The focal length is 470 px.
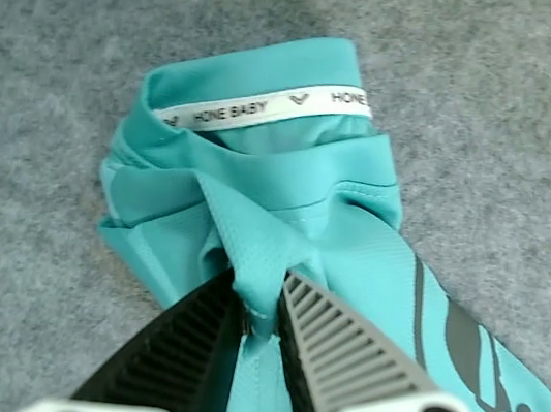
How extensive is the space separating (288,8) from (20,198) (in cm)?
11.3

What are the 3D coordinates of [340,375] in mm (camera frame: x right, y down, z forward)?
(12, 31, 88)

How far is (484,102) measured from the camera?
0.534 ft

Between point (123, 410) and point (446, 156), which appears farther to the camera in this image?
point (446, 156)

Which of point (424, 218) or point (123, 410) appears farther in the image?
point (424, 218)

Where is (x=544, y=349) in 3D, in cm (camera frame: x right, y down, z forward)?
(10.2, 5.5, 18.1)

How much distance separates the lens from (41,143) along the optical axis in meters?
0.161

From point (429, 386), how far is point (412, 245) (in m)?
0.091

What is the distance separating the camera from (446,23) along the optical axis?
15.7 centimetres

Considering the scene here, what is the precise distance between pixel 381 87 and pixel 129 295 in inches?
4.58

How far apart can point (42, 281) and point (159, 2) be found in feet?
0.345

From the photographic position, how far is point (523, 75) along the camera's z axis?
16.2 centimetres

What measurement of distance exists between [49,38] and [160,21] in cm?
3.6

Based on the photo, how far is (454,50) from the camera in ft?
0.521

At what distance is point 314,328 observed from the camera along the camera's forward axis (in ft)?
0.334

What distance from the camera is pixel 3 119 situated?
0.159 m

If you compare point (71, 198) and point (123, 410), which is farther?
point (71, 198)

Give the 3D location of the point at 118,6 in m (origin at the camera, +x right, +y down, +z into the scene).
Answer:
(-0.051, -0.064, 0.151)

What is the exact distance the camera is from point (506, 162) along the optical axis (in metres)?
0.167

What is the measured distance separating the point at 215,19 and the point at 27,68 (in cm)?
6.4

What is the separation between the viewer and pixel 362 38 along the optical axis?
156 millimetres
